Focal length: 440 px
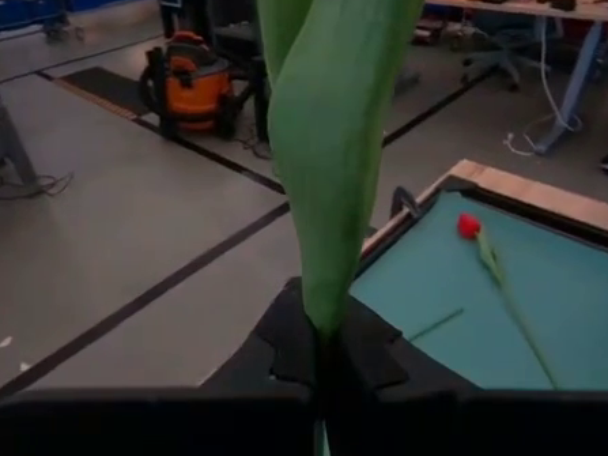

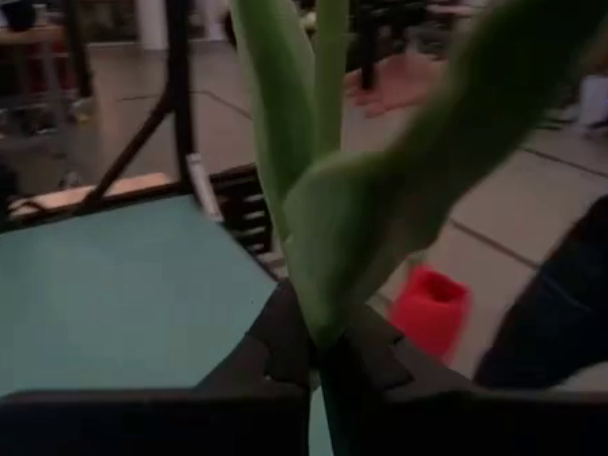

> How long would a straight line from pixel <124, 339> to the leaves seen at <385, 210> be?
around 0.59m
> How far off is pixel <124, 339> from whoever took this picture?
around 0.58m
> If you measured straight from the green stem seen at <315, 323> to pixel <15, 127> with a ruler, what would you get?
around 3.53m
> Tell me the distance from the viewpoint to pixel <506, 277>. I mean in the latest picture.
around 2.34m
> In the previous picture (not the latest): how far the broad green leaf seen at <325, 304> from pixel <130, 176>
around 2.80m
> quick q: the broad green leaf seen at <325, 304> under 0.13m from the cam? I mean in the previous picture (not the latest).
yep
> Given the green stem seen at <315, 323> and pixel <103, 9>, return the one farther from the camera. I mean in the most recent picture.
pixel <103, 9>
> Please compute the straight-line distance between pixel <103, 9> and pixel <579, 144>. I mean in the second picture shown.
around 5.31m
